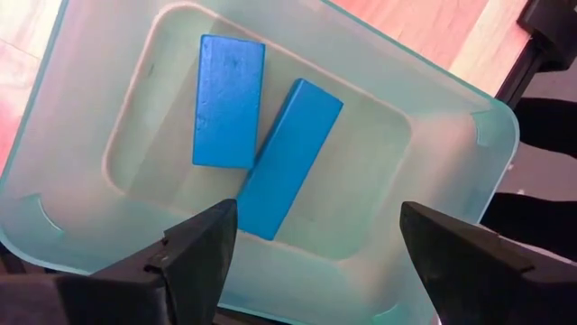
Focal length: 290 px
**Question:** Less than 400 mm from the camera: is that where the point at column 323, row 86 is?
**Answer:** Yes

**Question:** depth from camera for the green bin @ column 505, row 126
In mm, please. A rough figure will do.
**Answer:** Approx. 136 mm

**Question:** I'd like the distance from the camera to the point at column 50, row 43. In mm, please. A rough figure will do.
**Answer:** Approx. 89 mm

